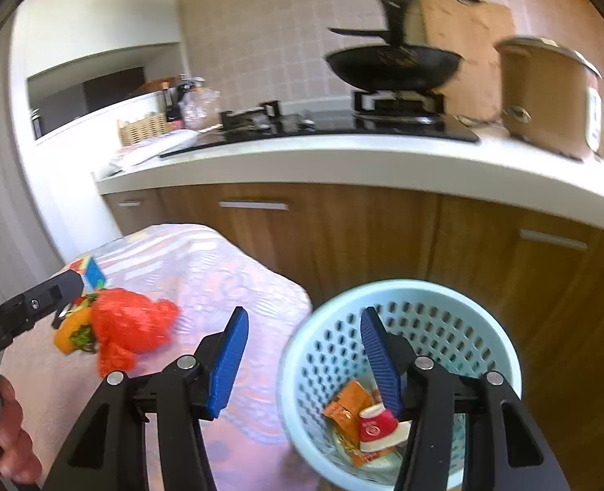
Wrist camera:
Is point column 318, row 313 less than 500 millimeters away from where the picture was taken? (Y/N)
Y
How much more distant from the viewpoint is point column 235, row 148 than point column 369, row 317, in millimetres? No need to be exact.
313 millimeters
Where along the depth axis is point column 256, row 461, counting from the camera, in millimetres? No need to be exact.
144 millimeters
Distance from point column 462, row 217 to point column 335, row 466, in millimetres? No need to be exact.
328 millimeters
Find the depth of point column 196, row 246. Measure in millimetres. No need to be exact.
362 millimeters
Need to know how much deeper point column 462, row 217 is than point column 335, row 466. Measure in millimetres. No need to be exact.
141 millimeters
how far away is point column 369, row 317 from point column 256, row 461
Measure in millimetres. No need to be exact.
158 millimeters
